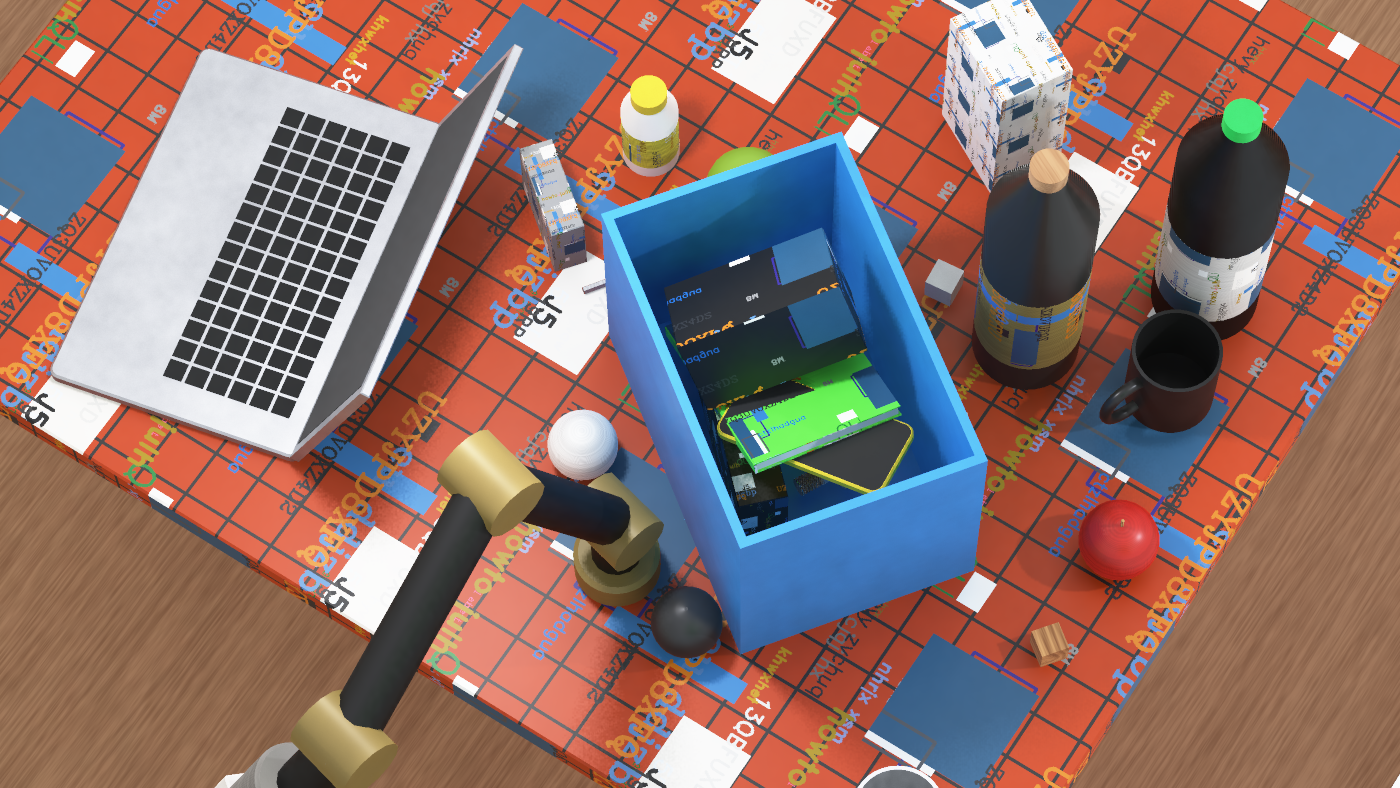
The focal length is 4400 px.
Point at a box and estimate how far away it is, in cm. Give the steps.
Position in the image: (553, 205)
Edge pixels: (531, 145), (575, 264)
Size in the image = sqrt((575 - 531)^2 + (264 - 145)^2) = 127 px
True size: about 10.4 cm
Depth = focal length * true size / size in the image = 4400 * 10.4 / 127 = 360.3 cm
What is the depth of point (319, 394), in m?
3.561
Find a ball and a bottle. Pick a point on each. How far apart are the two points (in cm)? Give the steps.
Ball: pixel (582, 444), depth: about 350.4 cm
Bottle: pixel (650, 127), depth: about 359.2 cm
Offset across the image: about 26.3 cm
Depth offset = 359.2 - 350.4 = 8.8 cm
Distance = sqrt(offset across the image^2 + depth offset^2) = sqrt(26.3^2 + 8.8^2) = 27.7 cm
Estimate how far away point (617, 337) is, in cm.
355.8
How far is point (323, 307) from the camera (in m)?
3.602
